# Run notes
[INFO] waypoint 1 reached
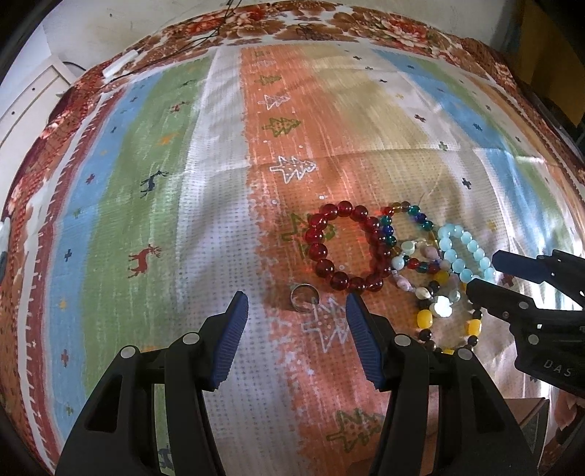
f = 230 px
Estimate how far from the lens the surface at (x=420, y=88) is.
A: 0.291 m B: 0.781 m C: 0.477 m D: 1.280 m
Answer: A: 0.291 m
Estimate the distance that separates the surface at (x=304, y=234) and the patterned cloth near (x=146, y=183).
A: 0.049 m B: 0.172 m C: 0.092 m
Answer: B: 0.172 m
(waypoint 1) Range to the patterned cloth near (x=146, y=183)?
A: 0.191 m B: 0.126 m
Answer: A: 0.191 m
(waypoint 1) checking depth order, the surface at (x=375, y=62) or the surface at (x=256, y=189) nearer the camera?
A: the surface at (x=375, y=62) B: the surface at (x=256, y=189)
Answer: B: the surface at (x=256, y=189)
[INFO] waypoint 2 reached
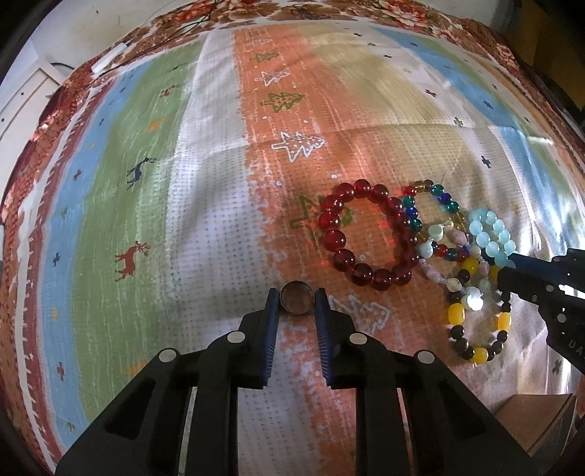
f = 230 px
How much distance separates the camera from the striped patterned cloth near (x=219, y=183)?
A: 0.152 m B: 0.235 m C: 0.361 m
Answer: A: 0.152 m
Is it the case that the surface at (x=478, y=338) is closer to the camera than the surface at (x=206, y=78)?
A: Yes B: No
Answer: A: Yes
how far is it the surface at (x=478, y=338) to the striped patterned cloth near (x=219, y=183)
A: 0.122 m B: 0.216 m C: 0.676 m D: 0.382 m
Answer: B: 0.216 m
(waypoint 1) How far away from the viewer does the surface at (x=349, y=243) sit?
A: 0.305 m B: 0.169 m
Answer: B: 0.169 m
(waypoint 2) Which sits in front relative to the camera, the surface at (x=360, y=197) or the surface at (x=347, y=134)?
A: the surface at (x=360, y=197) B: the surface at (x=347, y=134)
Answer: A: the surface at (x=360, y=197)
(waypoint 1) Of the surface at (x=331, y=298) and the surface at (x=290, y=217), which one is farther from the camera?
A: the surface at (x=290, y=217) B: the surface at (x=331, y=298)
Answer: A: the surface at (x=290, y=217)
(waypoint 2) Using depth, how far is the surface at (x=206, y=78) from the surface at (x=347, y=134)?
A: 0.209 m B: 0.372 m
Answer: A: 0.209 m
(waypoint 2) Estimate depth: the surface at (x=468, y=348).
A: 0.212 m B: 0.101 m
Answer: B: 0.101 m
